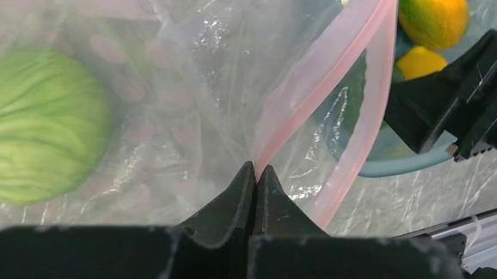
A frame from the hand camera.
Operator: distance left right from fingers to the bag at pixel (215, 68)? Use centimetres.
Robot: Left by 5.2 cm.
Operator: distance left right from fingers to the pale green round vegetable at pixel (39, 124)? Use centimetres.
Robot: Left by 13.2 cm.
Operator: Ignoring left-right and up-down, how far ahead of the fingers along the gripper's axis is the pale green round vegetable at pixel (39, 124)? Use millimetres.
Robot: 43 mm.
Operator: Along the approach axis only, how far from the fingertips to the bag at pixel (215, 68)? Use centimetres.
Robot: 16.7 cm.
